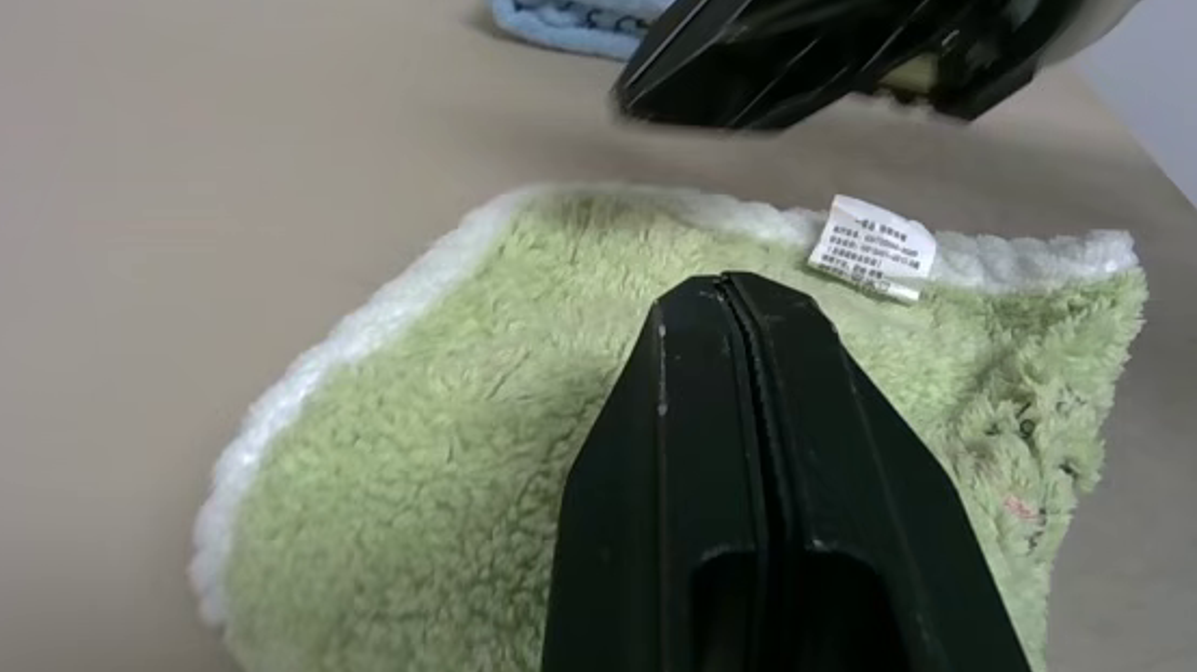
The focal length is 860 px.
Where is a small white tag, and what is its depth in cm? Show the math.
Location: (873, 249)
Opposite edges: (827, 229), (930, 271)
Apparent size = √((930 − 827)² + (271 − 229)²) = 111 px
Actual size ≈ 2.3 cm
Depth = focal length × actual size / apparent size = 860 × 2.3 / 111 = 17.8 cm
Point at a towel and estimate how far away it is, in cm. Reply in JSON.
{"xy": [374, 536], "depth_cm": 11.1}
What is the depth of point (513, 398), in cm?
12.9
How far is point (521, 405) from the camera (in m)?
0.127
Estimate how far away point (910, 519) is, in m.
0.062
